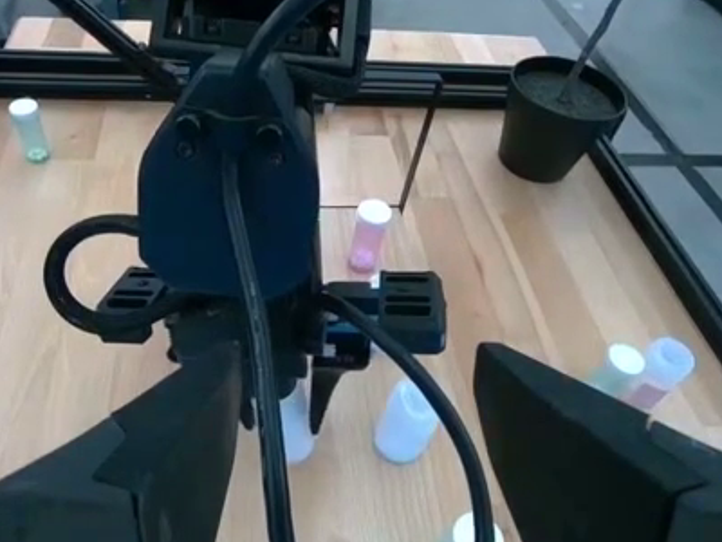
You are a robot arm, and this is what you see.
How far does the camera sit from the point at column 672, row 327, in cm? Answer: 57.4 centimeters
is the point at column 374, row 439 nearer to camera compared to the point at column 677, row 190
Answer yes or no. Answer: yes
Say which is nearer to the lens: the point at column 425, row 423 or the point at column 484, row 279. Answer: the point at column 425, row 423
